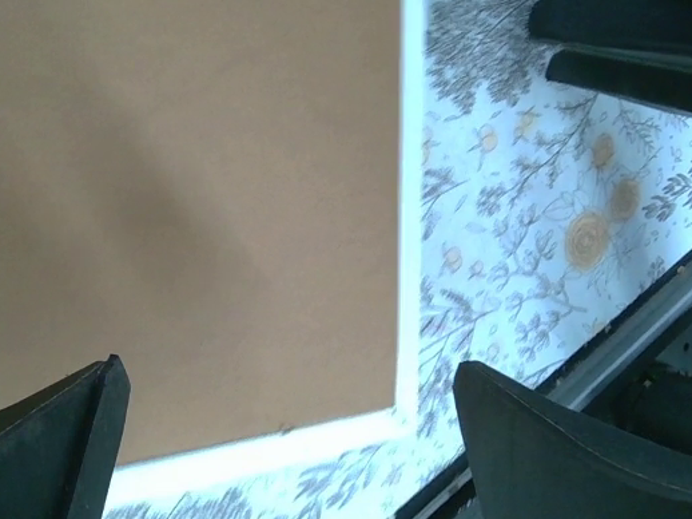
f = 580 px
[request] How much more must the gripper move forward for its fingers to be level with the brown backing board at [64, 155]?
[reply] approximately 94mm
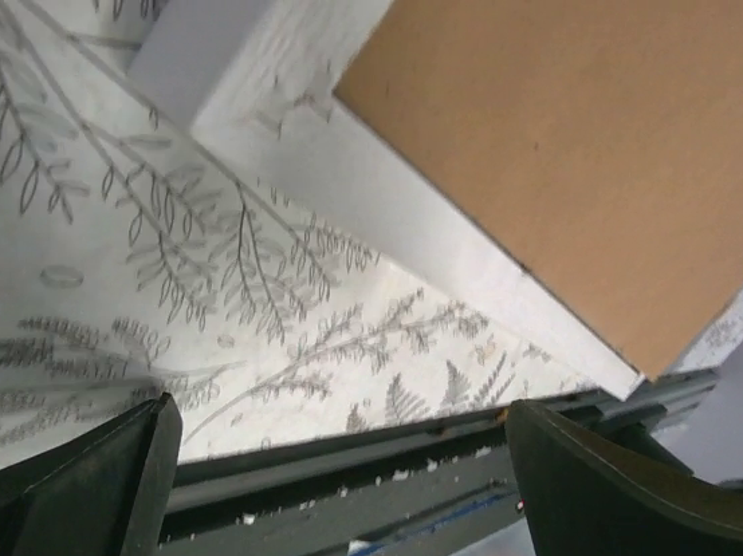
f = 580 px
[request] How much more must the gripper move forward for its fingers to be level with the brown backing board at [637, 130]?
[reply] approximately 59mm
